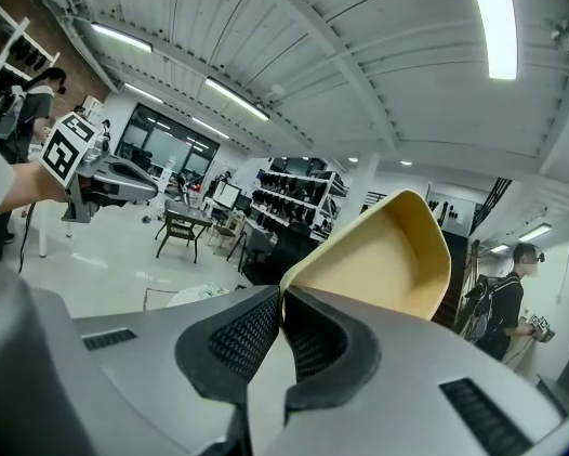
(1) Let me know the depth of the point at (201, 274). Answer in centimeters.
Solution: Maybe 211.7 centimeters.
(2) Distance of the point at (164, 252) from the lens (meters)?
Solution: That's 2.085 meters.
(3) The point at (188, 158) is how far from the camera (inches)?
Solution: Depth: 184.1 inches.
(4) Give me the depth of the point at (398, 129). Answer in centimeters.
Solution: That's 177.5 centimeters.
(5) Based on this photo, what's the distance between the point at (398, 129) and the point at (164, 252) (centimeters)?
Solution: Around 378.1 centimeters.
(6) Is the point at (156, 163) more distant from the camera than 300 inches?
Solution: Nope.
